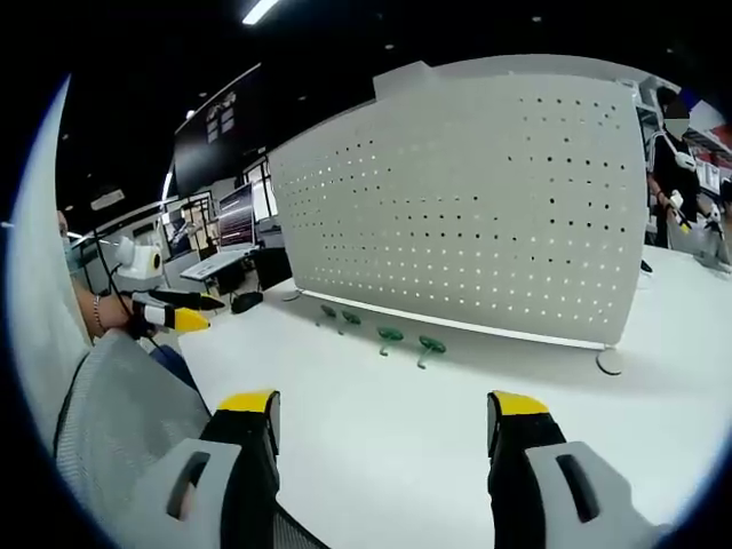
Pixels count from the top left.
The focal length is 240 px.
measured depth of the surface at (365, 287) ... 18.5 inches
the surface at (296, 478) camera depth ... 6.6 inches
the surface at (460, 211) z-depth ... 12.1 inches
